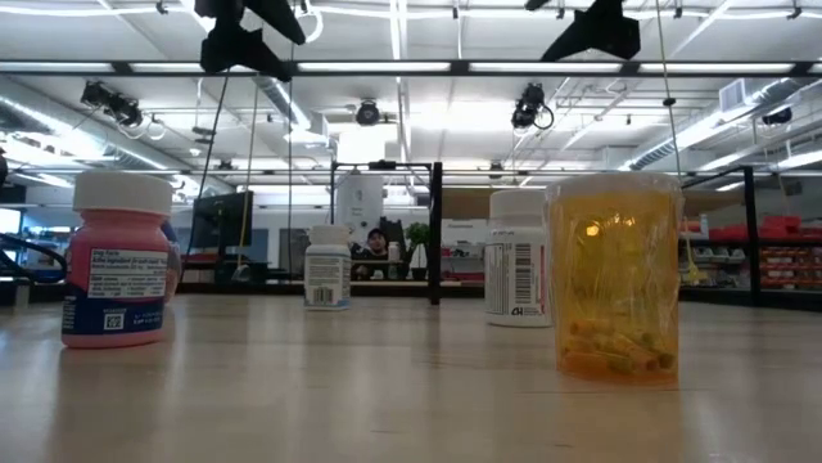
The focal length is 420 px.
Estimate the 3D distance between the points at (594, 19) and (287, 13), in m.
0.29
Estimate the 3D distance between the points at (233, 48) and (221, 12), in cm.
3.3
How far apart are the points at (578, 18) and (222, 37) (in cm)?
36.4
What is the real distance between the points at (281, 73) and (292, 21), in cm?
6.1
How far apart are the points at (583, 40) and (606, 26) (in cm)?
2.4
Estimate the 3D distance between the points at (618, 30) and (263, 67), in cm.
35.2
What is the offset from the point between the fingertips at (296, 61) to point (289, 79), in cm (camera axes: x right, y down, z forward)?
-1.2, 1.1, 1.9
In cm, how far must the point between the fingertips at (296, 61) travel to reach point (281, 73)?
2.7
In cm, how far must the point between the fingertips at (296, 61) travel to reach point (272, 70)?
3.1
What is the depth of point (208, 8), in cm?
41.4
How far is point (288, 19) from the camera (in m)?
0.39
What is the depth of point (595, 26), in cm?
40.3
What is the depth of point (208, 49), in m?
0.44
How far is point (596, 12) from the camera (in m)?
0.42
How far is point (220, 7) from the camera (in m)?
0.41
